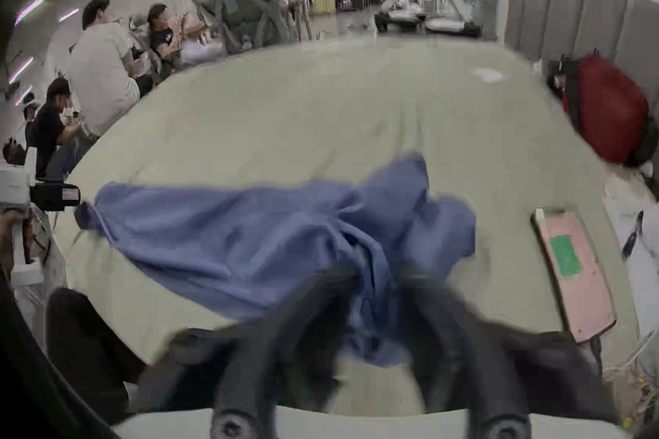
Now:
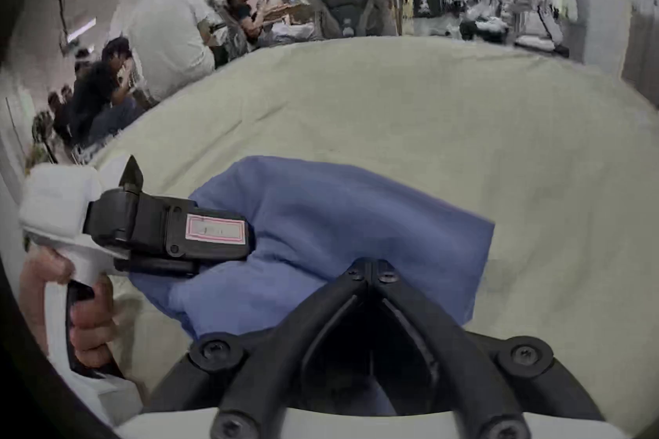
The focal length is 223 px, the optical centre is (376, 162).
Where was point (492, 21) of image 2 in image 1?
[405, 10]
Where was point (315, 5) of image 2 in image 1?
[218, 25]
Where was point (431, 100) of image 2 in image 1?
[259, 105]
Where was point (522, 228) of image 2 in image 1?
[260, 176]
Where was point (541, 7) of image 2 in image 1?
out of view
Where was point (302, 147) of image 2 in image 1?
[177, 152]
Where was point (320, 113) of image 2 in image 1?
[193, 128]
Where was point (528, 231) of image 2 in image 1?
[263, 177]
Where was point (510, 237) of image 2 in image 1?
[250, 181]
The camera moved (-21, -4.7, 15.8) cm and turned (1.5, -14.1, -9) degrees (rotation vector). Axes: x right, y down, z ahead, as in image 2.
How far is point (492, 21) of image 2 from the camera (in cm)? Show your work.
Match in image 1: (405, 10)
Lens distortion: too large to triangulate
Depth ≈ 283.2 cm
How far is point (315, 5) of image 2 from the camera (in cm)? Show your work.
Match in image 1: (218, 25)
Lens distortion: too large to triangulate
Depth ≈ 97.8 cm
